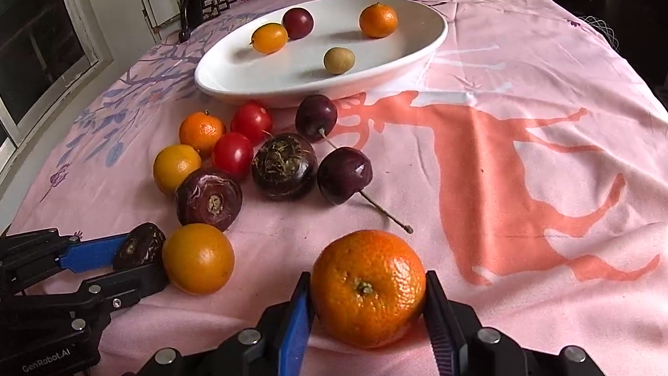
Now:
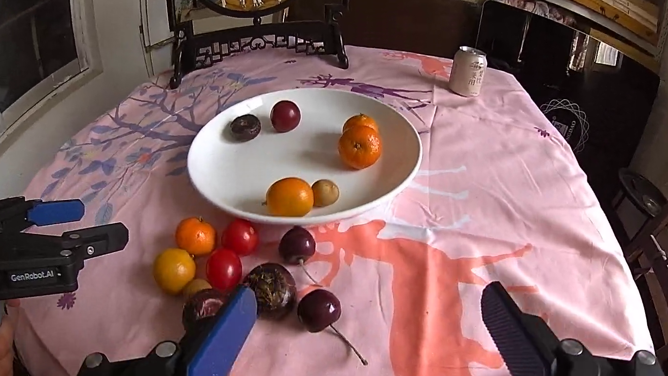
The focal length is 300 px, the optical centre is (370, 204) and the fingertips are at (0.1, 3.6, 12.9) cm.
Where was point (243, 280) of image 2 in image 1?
[253, 160]
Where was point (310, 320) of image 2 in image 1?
[333, 184]
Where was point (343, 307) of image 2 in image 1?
[376, 172]
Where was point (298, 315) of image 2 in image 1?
[319, 187]
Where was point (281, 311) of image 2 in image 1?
[297, 184]
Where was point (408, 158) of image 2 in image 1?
[433, 32]
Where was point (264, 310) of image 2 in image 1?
[276, 185]
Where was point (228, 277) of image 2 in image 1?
[236, 160]
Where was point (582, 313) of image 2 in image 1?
[659, 179]
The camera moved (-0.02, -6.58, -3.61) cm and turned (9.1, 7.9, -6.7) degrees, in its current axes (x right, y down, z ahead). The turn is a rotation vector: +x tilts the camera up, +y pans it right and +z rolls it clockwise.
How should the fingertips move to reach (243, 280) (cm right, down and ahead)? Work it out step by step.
Match in image 1: (253, 160)
Lens distortion: too large to triangulate
Estimated depth ≈ 19.7 cm
Right of the camera ≈ -9.1 cm
Down from the camera ≈ 5.5 cm
From the fingertips = (right, down, depth) - fingertips = (-9.1, 5.5, 19.7) - (0.1, 3.6, 12.9) = (-9.2, 1.9, 6.8) cm
Between the fingers? no
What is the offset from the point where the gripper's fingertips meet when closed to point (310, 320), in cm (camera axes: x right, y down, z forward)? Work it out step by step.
Match in image 1: (333, 184)
Lens distortion: too large to triangulate
Estimated depth ≈ 18.2 cm
Right of the camera ≈ -3.9 cm
Down from the camera ≈ 7.6 cm
From the fingertips = (right, down, depth) - fingertips = (-3.9, 7.6, 18.2) - (0.1, 3.6, 12.9) = (-4.0, 4.0, 5.3) cm
Between the fingers? no
